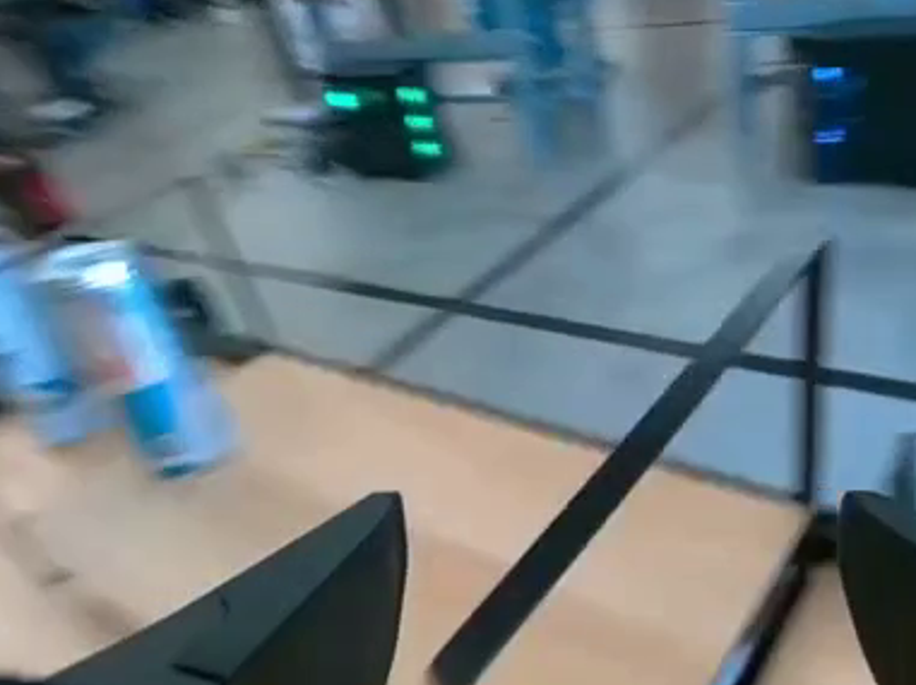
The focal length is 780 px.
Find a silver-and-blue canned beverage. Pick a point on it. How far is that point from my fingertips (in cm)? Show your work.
Where the fingertips would meet: at (622, 537), depth ≈ 10.9 cm
Silver-and-blue canned beverage: at (145, 376), depth ≈ 41.8 cm
Ahead = object depth − fingertip depth = 41.8 − 10.9 = 30.9 cm
Right of the fingertips ≈ -22.6 cm
Down from the fingertips ≈ -3.3 cm
Distance = √(ahead² + right² + down²) = √(30.9² + (-22.6)² + (-3.3)²) = 38.4 cm
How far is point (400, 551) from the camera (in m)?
0.10
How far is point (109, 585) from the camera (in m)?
0.39
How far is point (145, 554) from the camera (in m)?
0.41
